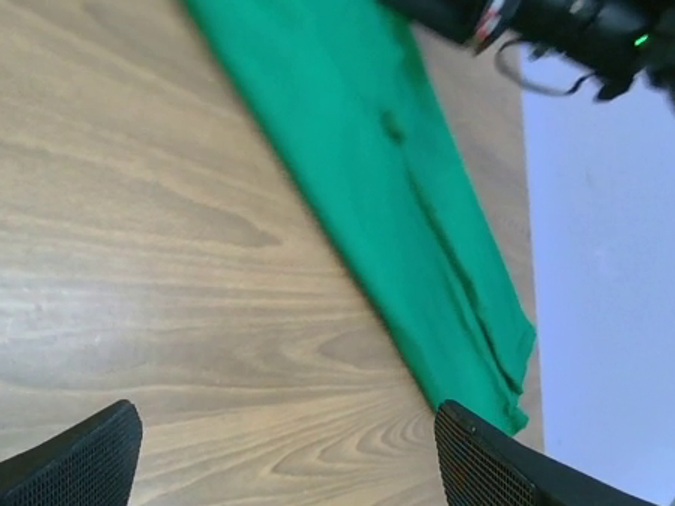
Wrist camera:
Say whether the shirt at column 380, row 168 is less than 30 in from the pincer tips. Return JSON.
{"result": true}
